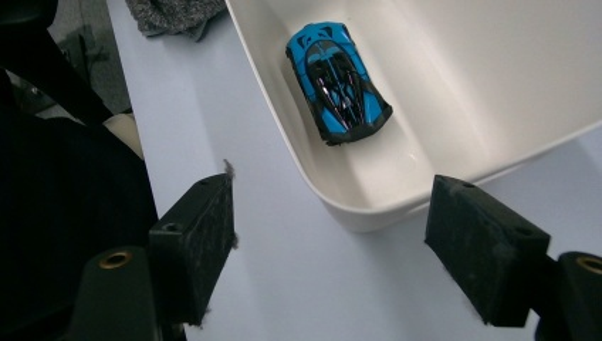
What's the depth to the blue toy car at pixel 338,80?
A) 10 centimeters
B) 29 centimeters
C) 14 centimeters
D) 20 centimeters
B) 29 centimeters
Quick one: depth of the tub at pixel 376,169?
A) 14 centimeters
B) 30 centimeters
B) 30 centimeters
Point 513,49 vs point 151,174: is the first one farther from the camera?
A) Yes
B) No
B) No
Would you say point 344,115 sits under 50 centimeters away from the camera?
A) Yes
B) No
A) Yes
